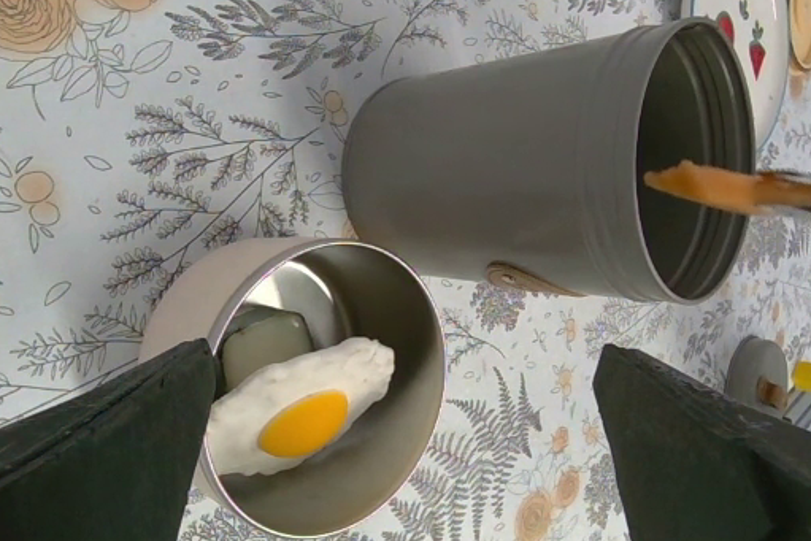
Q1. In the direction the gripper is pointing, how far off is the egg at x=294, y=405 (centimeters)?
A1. 5.0 cm

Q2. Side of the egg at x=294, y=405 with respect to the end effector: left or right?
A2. left

